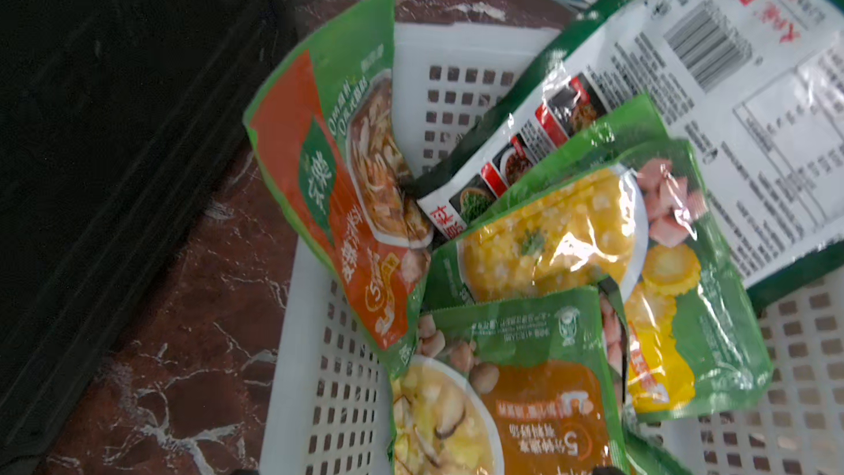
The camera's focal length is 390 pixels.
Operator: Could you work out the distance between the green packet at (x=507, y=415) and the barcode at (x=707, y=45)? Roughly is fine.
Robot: ~7 inches
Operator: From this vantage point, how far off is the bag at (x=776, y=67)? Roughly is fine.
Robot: ~6 inches
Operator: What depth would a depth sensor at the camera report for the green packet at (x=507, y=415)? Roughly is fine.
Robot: ~7 inches
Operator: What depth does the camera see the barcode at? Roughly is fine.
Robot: ~7 inches
